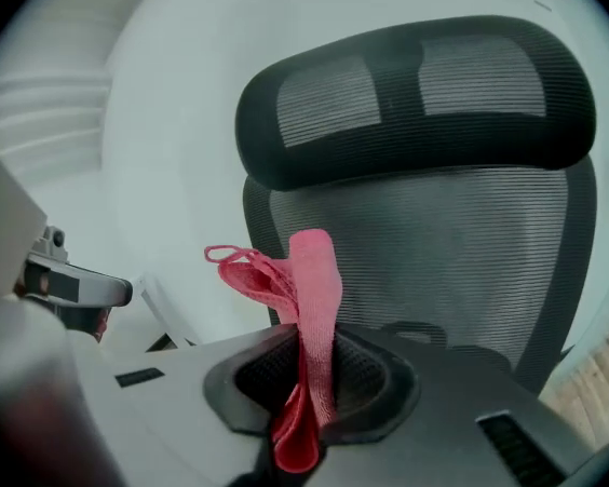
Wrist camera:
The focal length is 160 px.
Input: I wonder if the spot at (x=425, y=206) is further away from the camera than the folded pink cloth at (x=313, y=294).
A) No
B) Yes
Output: B)
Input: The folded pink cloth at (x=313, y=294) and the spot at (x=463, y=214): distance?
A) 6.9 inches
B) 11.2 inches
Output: A)
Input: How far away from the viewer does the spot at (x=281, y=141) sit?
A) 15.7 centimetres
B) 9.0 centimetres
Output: A)
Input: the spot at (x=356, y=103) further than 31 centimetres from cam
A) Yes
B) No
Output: B)
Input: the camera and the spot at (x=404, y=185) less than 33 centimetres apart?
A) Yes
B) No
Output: A)
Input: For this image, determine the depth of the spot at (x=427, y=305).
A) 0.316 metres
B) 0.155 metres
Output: B)
